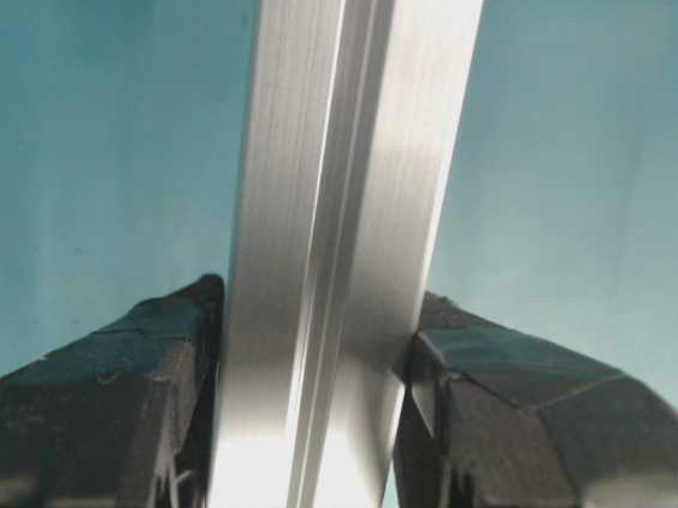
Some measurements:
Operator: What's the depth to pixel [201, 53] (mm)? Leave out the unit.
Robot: 344
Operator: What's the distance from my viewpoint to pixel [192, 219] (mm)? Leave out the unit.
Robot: 363
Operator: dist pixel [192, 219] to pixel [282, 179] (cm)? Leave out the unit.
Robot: 25.9
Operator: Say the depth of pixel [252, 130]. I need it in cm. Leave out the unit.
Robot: 10.9
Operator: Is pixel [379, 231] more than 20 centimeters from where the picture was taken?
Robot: No
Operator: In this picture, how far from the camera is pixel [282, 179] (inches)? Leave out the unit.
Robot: 4.4
